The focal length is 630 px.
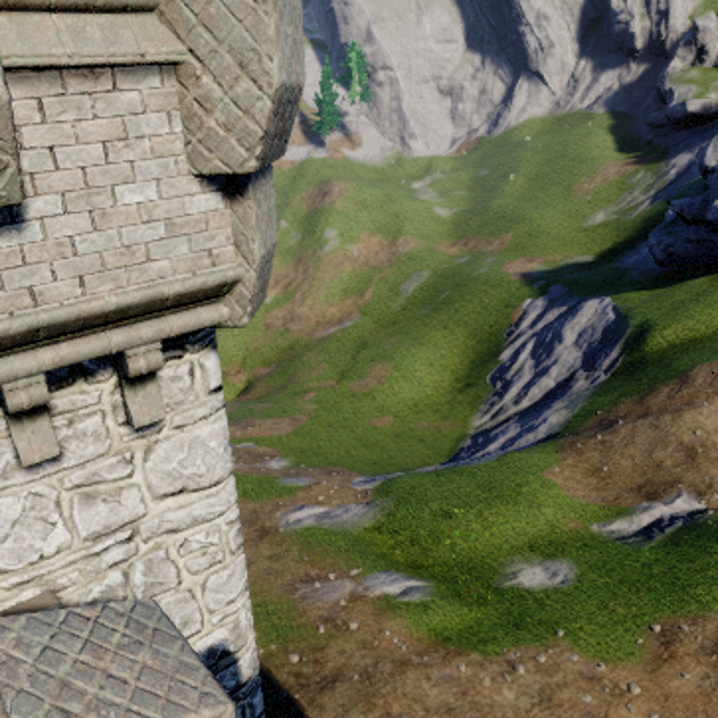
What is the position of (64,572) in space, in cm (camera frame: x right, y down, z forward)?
(-284, 207, 573)

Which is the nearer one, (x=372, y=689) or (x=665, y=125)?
(x=372, y=689)

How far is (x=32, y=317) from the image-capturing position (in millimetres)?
4484

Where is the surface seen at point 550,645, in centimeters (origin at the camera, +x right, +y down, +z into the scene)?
(595, 905, 1971)

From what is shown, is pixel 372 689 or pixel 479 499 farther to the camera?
pixel 479 499

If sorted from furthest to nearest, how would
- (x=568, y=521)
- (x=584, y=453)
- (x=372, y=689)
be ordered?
(x=584, y=453) > (x=568, y=521) > (x=372, y=689)

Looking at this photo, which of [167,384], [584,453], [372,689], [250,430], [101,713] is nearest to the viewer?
[101,713]

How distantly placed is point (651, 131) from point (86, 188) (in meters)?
77.5

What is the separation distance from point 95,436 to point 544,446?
29.5 m

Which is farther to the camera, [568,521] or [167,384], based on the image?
[568,521]

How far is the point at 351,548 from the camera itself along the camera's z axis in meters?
25.6

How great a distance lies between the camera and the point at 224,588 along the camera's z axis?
7142 mm

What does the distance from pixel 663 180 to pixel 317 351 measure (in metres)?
35.1

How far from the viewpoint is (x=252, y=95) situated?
15.9ft

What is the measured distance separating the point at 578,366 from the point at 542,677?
25.0m

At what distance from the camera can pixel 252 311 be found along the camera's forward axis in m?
5.86

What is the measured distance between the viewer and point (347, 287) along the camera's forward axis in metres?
64.7

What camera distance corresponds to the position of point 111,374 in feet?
18.2

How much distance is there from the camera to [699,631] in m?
19.3

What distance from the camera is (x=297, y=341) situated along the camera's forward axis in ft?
197

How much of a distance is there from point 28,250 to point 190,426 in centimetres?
245

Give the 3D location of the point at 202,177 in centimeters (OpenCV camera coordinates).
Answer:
(-127, -144, 511)

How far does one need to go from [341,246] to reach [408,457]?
3462 centimetres
